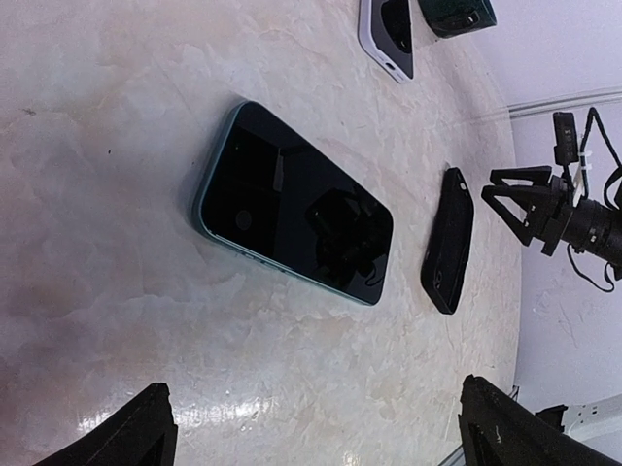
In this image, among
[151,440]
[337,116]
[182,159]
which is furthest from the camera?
[337,116]

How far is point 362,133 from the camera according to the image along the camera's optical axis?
242 millimetres

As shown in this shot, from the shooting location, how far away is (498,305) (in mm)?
505

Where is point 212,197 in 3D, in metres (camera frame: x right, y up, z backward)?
(-0.042, 0.015, -0.141)

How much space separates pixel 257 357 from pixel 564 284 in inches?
31.93

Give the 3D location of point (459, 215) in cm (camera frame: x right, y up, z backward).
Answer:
(16.1, 2.1, -35.3)

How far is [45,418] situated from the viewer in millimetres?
88

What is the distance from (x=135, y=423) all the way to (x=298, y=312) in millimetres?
120

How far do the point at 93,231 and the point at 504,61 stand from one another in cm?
82.9

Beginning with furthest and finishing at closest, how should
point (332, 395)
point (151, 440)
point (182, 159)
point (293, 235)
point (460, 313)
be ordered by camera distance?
point (460, 313) → point (332, 395) → point (293, 235) → point (182, 159) → point (151, 440)

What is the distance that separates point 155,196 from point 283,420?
0.443 feet

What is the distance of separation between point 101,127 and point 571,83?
3.149 ft

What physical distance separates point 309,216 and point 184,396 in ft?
0.36

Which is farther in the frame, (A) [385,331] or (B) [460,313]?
(B) [460,313]

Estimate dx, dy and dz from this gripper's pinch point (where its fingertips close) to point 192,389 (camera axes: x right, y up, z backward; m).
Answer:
(-0.054, -0.019, -0.042)

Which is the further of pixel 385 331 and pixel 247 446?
pixel 385 331

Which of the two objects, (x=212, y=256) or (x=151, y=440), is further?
(x=212, y=256)

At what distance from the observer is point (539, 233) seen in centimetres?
31.6

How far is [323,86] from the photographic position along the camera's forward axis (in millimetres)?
215

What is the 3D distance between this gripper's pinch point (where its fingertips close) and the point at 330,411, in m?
0.12

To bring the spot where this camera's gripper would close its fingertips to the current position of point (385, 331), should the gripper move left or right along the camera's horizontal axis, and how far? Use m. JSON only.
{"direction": "right", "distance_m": 0.054}

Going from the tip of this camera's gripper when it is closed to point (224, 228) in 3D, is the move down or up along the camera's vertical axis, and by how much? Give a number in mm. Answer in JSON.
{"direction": "up", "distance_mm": 53}

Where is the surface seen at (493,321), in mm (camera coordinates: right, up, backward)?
(288, -140, -482)

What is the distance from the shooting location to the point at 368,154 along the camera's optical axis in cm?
24.6

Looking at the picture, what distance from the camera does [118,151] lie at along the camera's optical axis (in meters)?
0.12

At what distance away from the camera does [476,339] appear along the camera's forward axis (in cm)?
41.4

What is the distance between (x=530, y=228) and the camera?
0.32 m
